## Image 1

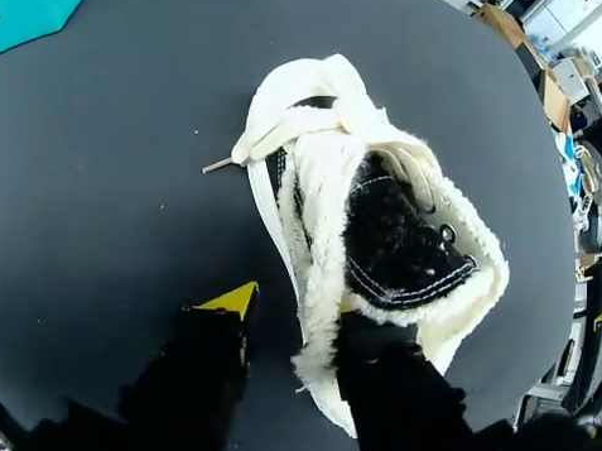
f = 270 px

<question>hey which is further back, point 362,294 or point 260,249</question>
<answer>point 260,249</answer>
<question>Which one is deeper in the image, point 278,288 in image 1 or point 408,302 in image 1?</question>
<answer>point 278,288 in image 1</answer>
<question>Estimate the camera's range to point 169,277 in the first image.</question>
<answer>15.2 cm</answer>
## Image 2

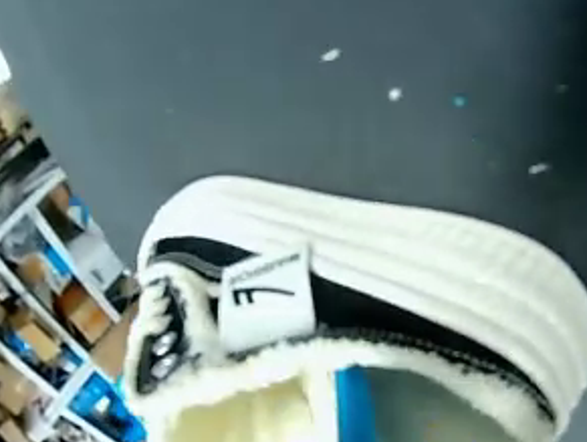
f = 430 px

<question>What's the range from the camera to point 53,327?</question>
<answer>254.5 cm</answer>
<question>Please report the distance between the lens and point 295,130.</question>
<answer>15.1 cm</answer>
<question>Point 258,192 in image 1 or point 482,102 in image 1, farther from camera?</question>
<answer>point 482,102 in image 1</answer>
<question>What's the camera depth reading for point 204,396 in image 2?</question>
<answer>12.4 cm</answer>
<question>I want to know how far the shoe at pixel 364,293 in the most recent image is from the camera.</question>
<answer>12.0 cm</answer>
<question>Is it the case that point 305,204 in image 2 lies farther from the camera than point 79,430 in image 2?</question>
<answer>no</answer>
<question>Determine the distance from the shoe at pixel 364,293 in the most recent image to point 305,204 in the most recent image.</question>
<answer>5.4 cm</answer>
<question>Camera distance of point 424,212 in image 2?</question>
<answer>13.1 cm</answer>
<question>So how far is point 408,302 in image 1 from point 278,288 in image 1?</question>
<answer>10.5 cm</answer>
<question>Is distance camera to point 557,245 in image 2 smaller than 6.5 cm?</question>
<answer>no</answer>
